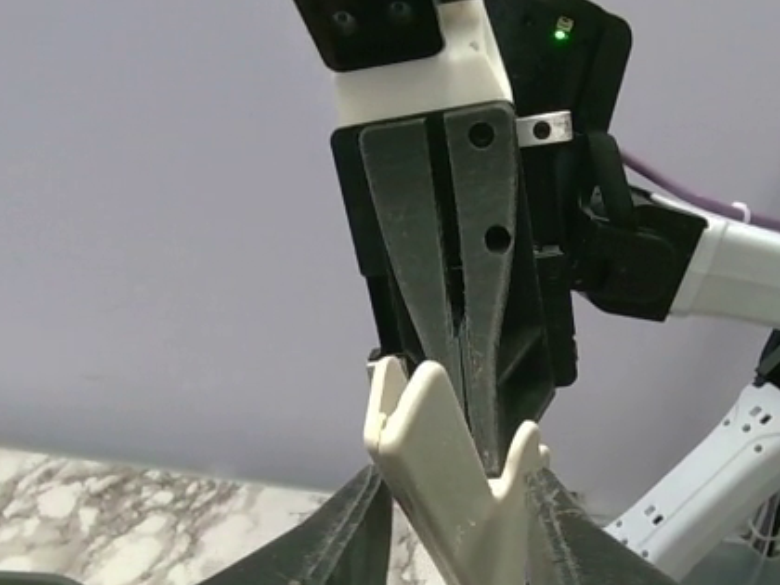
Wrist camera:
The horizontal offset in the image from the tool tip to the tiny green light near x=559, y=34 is 3.5 cm right.
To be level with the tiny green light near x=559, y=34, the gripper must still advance 21.4 cm.
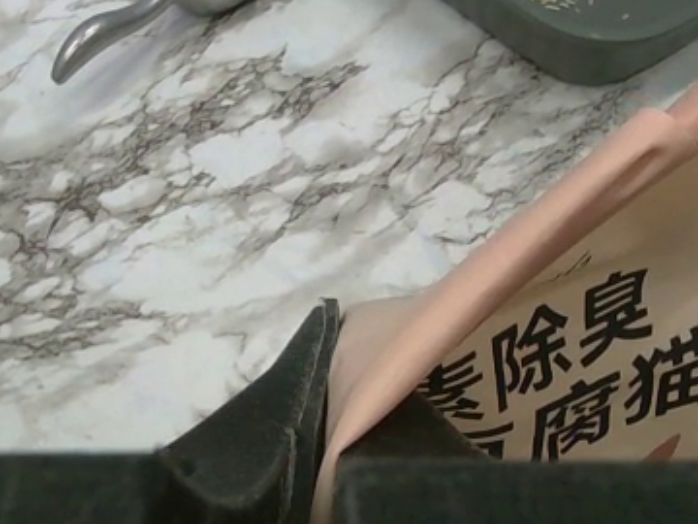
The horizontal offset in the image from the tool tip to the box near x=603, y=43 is 13.1 cm right.
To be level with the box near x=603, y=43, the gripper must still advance 26.2 cm.
